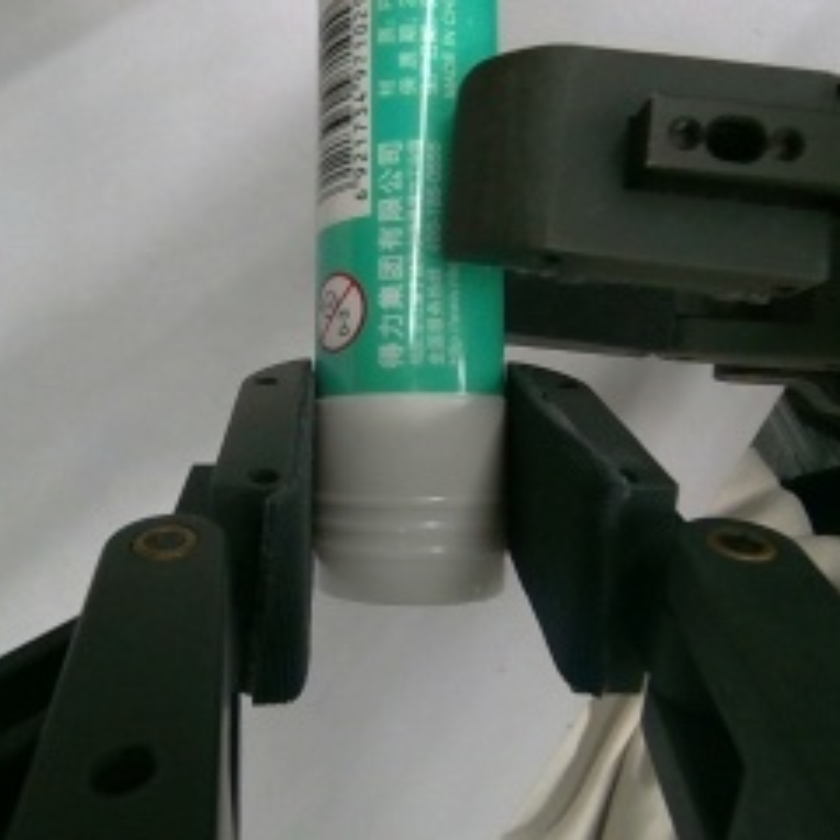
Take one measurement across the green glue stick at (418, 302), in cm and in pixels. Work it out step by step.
Physical size ≈ 2.3 cm
Edge pixels: (320, 302), (502, 302)
Size in pixels = 502 − 320 = 182 px
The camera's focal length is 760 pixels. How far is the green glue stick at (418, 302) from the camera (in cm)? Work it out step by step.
Depth = focal length × physical size / size in pixels = 760 × 2.3 / 182 = 9.6 cm
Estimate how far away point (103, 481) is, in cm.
15.6
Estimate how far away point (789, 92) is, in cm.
7.8
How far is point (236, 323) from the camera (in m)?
0.173
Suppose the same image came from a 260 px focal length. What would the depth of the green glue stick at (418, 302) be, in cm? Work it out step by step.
Depth = focal length × physical size / size in pixels = 260 × 2.3 / 182 = 3.3 cm
